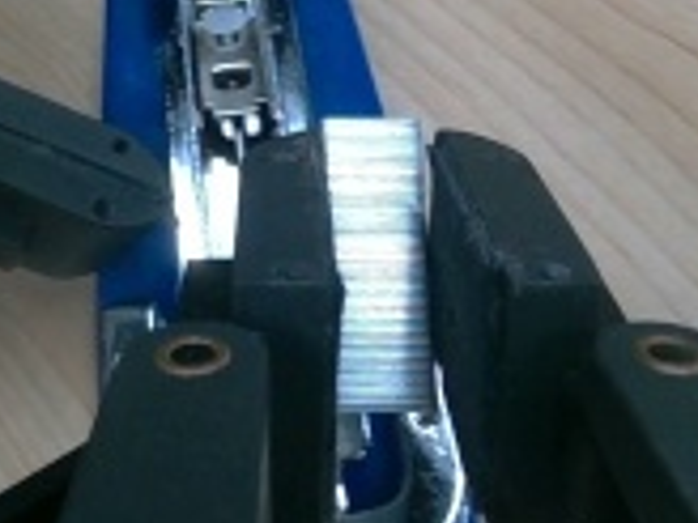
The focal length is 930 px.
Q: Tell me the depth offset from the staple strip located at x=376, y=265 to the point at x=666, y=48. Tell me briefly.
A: By about 3.7 inches.
